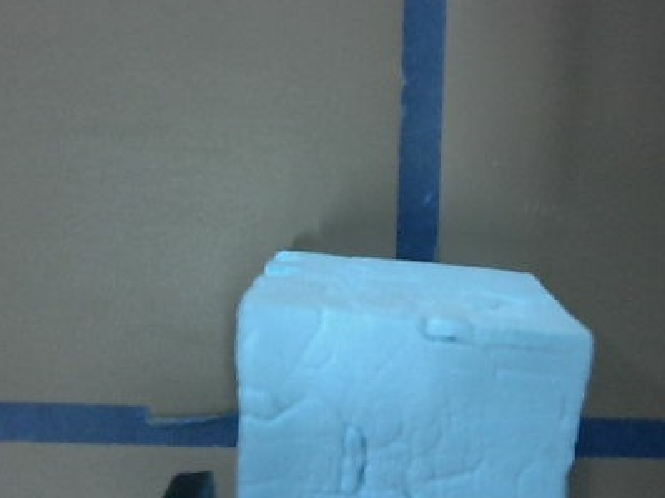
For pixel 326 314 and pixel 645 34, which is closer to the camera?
pixel 326 314

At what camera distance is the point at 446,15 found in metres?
0.174

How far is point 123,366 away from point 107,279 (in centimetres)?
2.1

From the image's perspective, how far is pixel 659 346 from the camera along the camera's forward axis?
183 mm

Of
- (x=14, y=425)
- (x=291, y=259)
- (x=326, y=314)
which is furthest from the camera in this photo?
(x=14, y=425)

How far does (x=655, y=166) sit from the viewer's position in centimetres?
17.6

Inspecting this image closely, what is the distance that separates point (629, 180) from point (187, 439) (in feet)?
0.405

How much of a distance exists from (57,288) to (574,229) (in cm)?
12.4

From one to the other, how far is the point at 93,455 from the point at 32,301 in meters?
0.041

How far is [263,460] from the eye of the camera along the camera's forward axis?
12.9 centimetres

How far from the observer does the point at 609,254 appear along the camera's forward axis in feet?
0.591

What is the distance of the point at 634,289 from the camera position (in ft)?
0.594

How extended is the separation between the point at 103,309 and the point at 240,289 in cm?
3.3

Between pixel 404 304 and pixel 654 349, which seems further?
pixel 654 349

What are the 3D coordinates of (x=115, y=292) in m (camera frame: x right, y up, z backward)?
(-0.052, -0.010, -0.189)

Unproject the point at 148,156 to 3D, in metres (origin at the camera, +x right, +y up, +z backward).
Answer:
(-0.043, 0.022, -0.183)

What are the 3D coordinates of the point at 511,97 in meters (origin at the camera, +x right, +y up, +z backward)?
(0.042, 0.035, -0.176)

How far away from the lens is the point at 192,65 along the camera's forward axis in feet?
0.588

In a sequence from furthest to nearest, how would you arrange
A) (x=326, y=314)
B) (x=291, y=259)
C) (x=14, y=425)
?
(x=14, y=425)
(x=291, y=259)
(x=326, y=314)

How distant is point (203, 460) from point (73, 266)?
0.057 metres

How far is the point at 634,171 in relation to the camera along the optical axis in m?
0.177

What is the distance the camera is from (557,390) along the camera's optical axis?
126 millimetres

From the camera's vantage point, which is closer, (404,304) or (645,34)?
(404,304)
